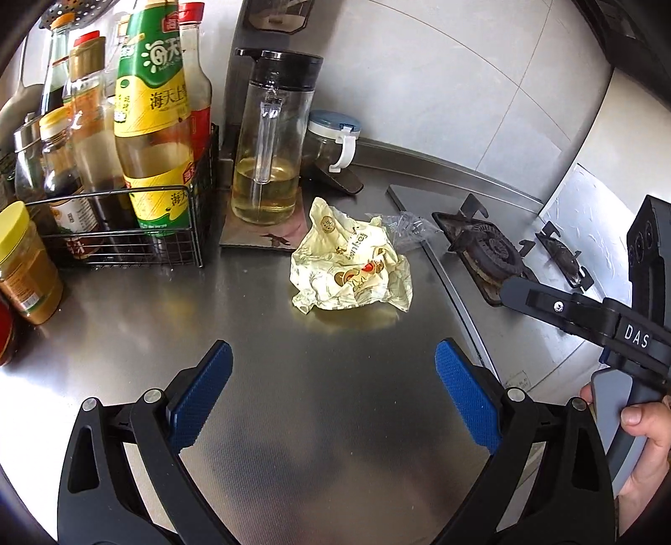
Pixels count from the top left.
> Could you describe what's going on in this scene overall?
This is a kitchen counter with a shiny metal surface, seen from above a two-fingered gripper that someone is holding at the right. Bottles stand in a black wire rack on the left, with a jug and a smaller lidded container toward the back. A crumpled wrapper lies in the middle, and a gas stove is on the right.
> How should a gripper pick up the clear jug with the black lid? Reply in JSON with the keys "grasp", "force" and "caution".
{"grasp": "close around the handle or the upright body", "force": "firm but gentle", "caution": "keep it level, since there is liquid inside"}
> the brushed stainless-steel bench at (294, 419) or the crumpled pale-yellow printed wrapper at (350, 268) nearer to camera
Answer in a sentence.
Looking at the brushed stainless-steel bench at (294, 419) and the crumpled pale-yellow printed wrapper at (350, 268), what sits nearer the lens is the brushed stainless-steel bench.
> Estimate how far from the lens the surface at (160, 394) is. Answer in a sentence.
The surface at (160, 394) appears at a camera distance of 6 cm.
> Estimate the distance from the camera to the black cast-iron gas burner at (489, 252). Answer in a sentence.
From where the picture was taken, the black cast-iron gas burner at (489, 252) is about 34 cm away.
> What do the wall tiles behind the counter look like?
Pale grey with faint mottling
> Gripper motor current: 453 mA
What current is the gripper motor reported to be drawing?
The gripper motor is reported to be drawing 453 mA.
> Quick one: how much further out is the surface at (313, 50) than the surface at (204, 241)? Answer in a sentence.
The depth of the surface at (313, 50) exceeds that of the surface at (204, 241) by 7 cm.
